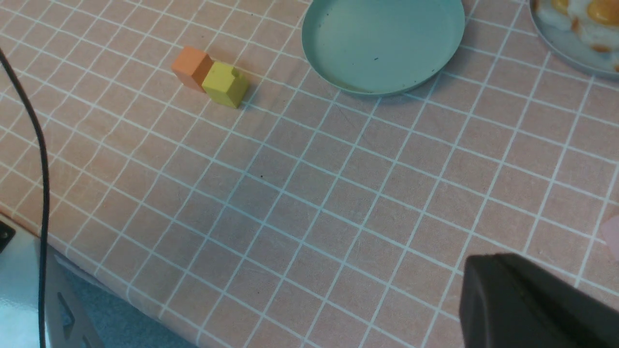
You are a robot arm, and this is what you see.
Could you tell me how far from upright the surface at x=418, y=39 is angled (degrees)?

89 deg

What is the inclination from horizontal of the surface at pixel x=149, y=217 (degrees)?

0 deg

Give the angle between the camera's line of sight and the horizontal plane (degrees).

64 deg

